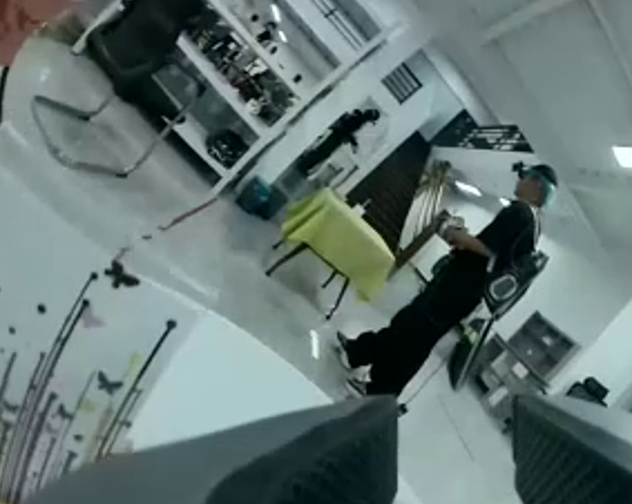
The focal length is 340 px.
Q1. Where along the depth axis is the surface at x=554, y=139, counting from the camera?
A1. In camera coordinates, the surface at x=554, y=139 has a depth of 2.76 m.

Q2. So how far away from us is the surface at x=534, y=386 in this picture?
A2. The surface at x=534, y=386 is at a depth of 2.77 m.

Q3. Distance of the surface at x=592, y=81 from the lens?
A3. In this image, the depth of the surface at x=592, y=81 is roughly 1.79 m.

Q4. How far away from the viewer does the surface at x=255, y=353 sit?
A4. The photo places the surface at x=255, y=353 at a depth of 0.34 m.

